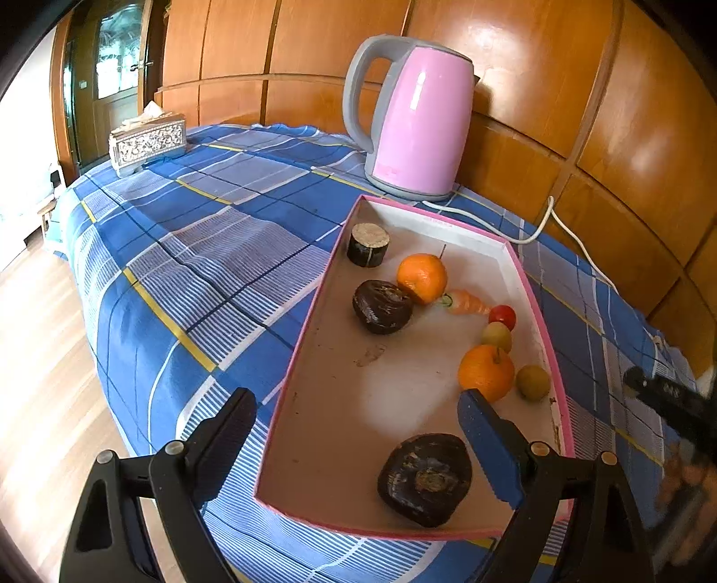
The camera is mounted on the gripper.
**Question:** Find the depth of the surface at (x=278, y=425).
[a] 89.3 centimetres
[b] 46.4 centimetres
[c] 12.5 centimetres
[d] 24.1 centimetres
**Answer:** c

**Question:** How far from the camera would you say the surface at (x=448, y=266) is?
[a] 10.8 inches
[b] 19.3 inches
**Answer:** a

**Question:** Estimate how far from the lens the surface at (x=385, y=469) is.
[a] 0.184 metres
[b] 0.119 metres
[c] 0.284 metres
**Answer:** b

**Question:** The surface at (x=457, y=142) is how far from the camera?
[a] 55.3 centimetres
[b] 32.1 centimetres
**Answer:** b

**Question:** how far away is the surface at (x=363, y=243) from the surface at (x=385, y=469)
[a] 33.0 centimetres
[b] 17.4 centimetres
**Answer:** b

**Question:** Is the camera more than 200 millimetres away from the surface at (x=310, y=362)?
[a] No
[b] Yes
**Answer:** a

